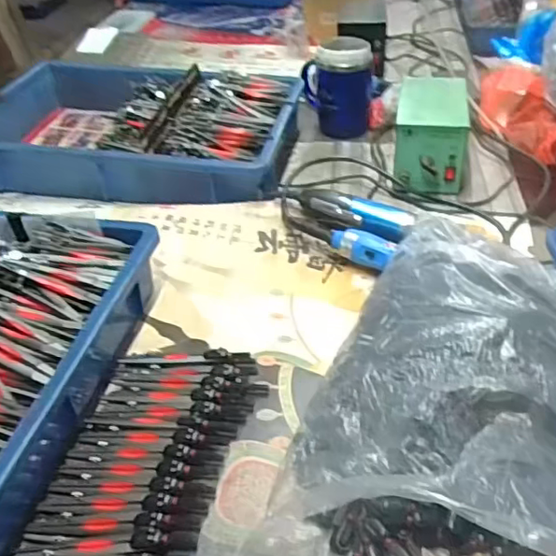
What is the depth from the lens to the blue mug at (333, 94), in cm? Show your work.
Opposite edges: (338, 36), (338, 139)
Physical size across the view ~ 15.8 cm
Size in the image = 139 - 36 = 103 px
Focal length ~ 580 px
Depth = focal length * physical size / size in the image = 580 * 15.8 / 103 = 89.0 cm
